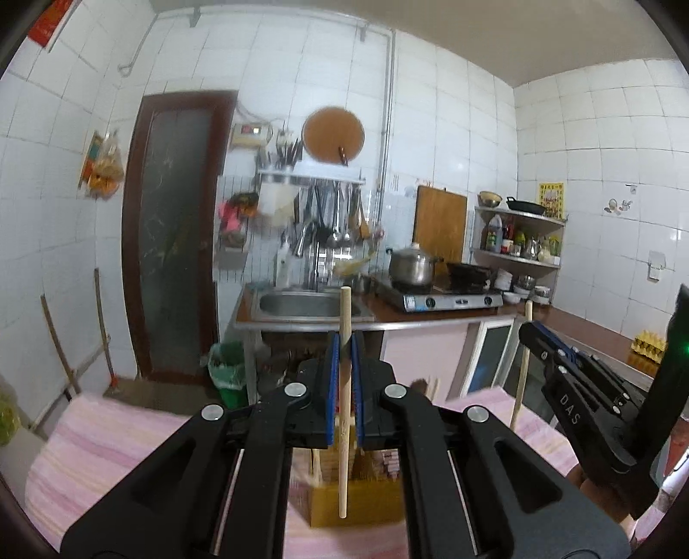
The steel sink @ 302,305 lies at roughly 3.9 feet from the camera.
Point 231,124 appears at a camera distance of 4.0 feet.
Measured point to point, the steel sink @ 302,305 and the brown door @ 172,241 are 2.8 feet apart.
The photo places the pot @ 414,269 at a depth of 4.2 feet.
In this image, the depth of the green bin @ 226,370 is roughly 3.7 feet.
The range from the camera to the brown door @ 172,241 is 4.2 feet.
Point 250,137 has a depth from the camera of 4.1 feet.
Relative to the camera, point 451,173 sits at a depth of 5.5 feet.
